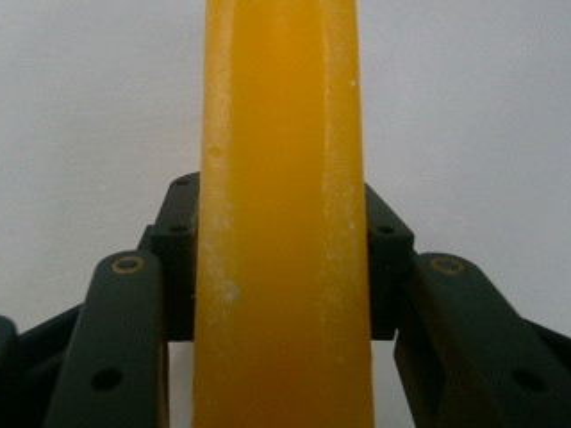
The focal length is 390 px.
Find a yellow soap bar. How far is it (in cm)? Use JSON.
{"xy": [284, 355], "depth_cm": 6.9}
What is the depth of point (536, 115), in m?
0.147
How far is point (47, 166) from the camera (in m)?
0.134
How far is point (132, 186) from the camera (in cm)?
13.5
